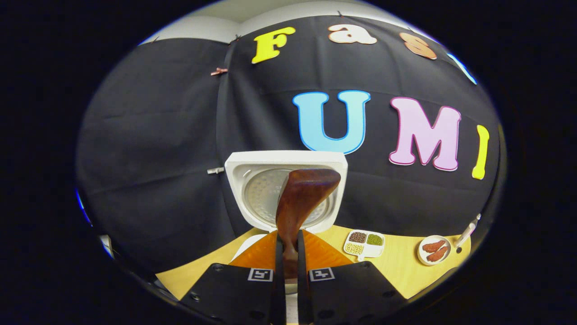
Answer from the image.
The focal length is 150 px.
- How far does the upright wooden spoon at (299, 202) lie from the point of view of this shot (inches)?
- It's roughly 3.6 inches from the lens.
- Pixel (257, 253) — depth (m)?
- Roughly 0.089 metres from the viewpoint.
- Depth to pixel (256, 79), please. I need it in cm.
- It's about 67.3 centimetres away.
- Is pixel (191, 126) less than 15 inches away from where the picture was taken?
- No.
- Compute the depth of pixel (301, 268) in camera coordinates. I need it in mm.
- Depth: 70 millimetres.
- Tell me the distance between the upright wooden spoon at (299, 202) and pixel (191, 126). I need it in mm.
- Looks like 948 millimetres.
